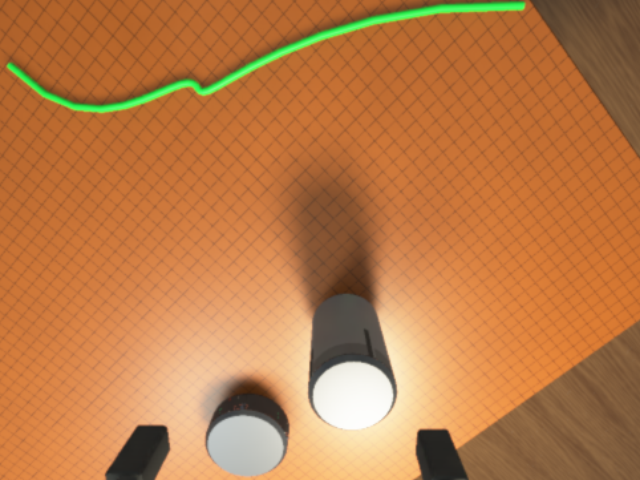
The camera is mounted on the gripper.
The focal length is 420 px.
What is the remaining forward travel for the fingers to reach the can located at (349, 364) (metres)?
0.156 metres.
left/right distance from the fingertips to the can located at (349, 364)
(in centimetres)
Right: 2.6 centimetres.
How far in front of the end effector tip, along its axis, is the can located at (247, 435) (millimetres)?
247 millimetres.
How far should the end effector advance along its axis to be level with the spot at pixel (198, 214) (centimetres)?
27.4 centimetres.
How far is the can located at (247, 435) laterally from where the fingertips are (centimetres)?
Left: 7.0 centimetres.
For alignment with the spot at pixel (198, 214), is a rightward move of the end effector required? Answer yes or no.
No.
